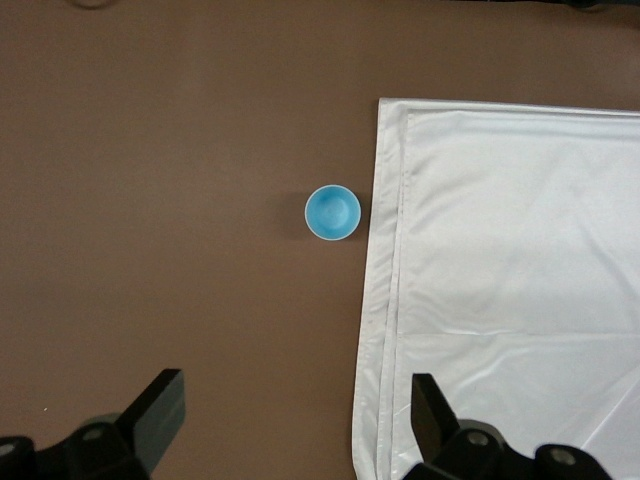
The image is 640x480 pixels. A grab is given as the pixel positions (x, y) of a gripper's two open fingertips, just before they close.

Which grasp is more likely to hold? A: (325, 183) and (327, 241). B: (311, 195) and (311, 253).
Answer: A

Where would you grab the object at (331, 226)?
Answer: [[330, 241], [333, 183]]

